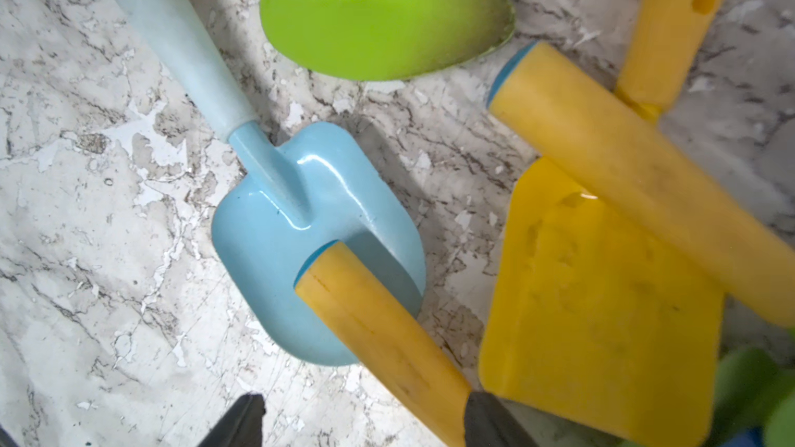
the blue shovel near 314,212 offset from fingertips along pointing direction = 0.07m
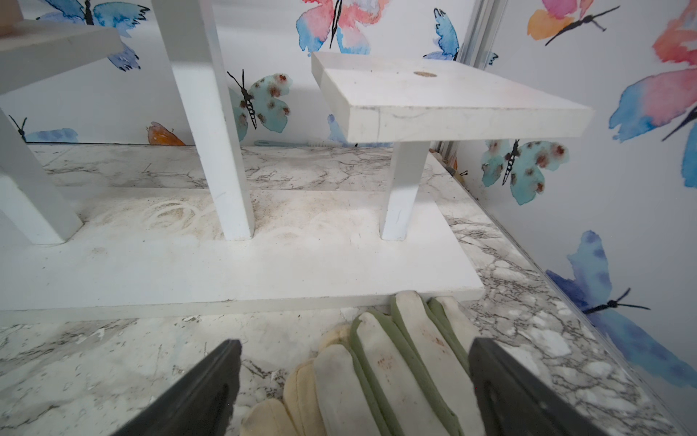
the white tiered stand near 226,264 offset from fingertips along pointing direction = 0.12m
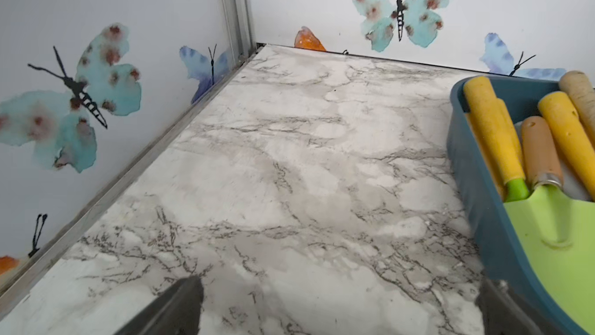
the green shovel near 571,254 offset from fingertips along pointing direction = 0.06m
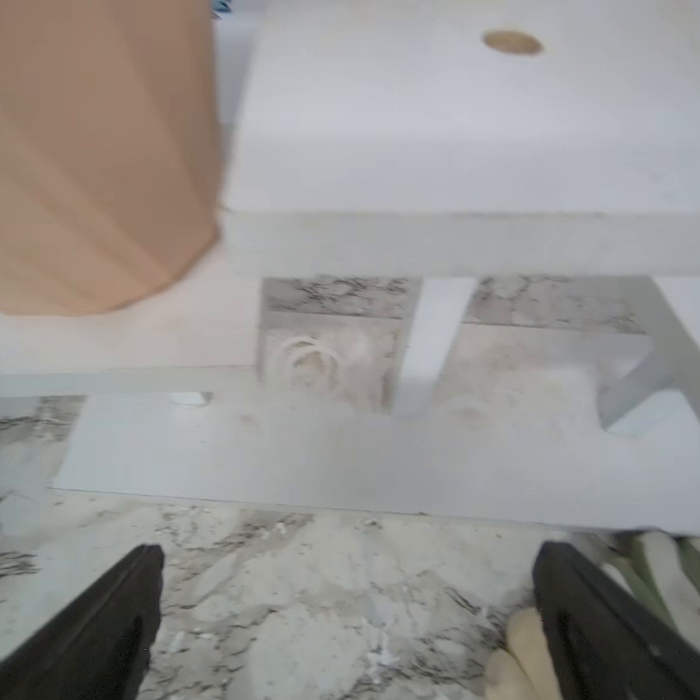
the white stand near 505,153 offset from fingertips along pointing direction = 0.03m
